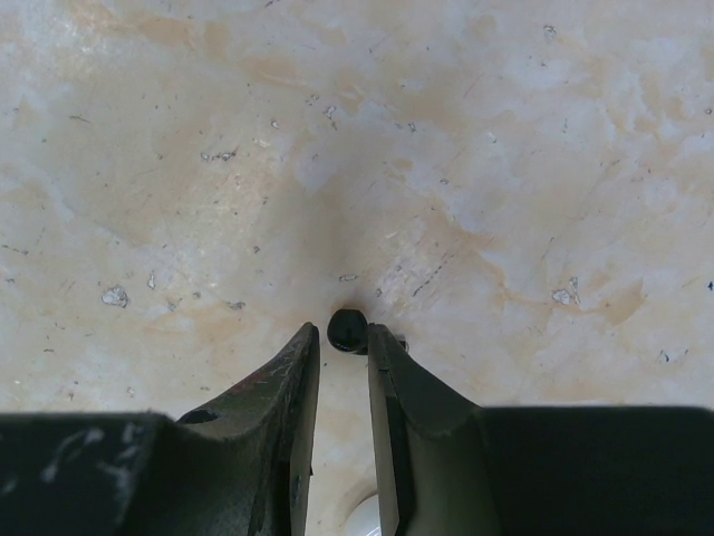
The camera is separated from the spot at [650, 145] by 6.3 inches.
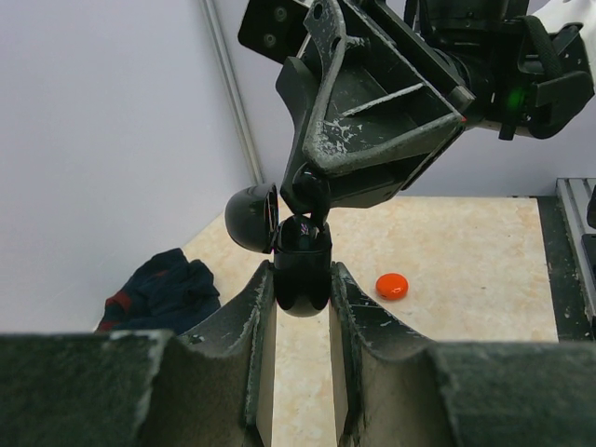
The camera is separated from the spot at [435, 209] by 29.4 inches.
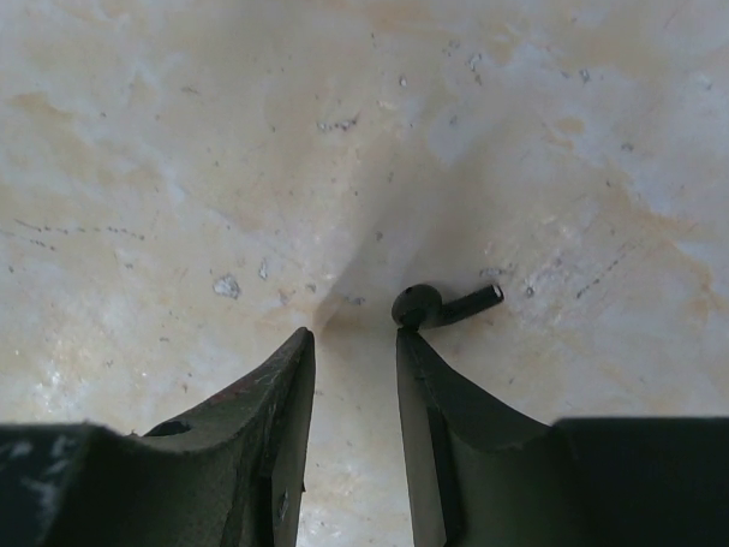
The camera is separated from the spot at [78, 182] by 6.1 inches.
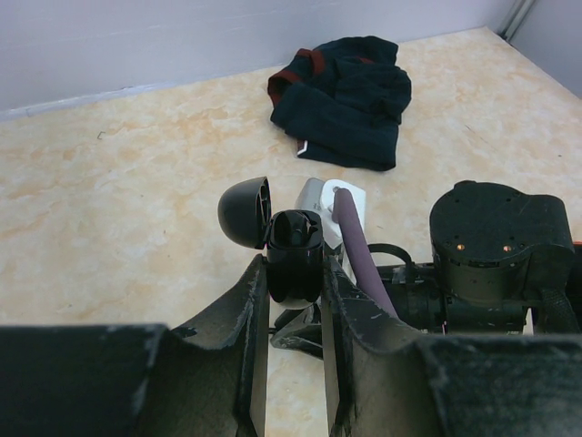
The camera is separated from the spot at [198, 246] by 15.8 inches.
